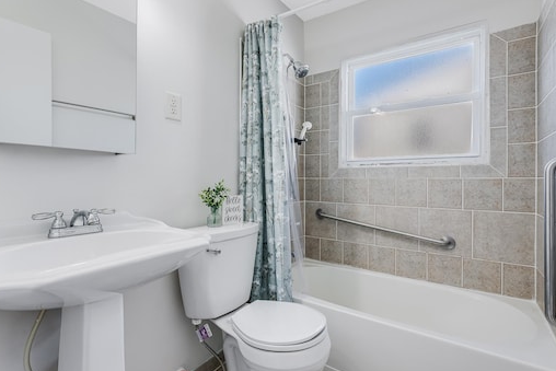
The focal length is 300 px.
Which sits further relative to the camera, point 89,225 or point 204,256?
point 204,256

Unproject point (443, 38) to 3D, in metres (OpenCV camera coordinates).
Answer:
(1.10, -0.97, 1.92)

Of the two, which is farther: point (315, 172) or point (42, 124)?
point (315, 172)

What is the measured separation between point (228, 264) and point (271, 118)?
2.75 ft

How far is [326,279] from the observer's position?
228cm

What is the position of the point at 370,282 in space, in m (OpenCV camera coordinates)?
(0.66, 0.70, 2.13)

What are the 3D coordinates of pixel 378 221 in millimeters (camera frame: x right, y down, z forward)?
(728, 260, 2146)

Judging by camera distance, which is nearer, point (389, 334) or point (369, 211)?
point (389, 334)

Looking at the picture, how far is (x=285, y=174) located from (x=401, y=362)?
109 cm

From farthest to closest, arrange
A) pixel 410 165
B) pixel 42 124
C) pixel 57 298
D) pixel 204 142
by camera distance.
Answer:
pixel 410 165 → pixel 204 142 → pixel 42 124 → pixel 57 298

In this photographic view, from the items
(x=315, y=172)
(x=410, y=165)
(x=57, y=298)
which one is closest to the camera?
(x=57, y=298)

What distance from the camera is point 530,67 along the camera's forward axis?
5.37 feet

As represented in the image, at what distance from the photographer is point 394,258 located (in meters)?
2.09

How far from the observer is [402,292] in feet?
6.60

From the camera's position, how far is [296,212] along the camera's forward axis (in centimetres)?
187

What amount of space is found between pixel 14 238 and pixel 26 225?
0.05 meters

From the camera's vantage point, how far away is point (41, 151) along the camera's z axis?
1.08m

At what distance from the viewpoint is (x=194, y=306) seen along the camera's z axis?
1423mm

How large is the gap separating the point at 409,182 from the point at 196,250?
159 centimetres

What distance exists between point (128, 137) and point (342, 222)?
1.62 meters

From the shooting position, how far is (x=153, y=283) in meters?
1.43

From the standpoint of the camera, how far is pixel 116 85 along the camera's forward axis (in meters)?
1.25

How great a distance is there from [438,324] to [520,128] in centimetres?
127
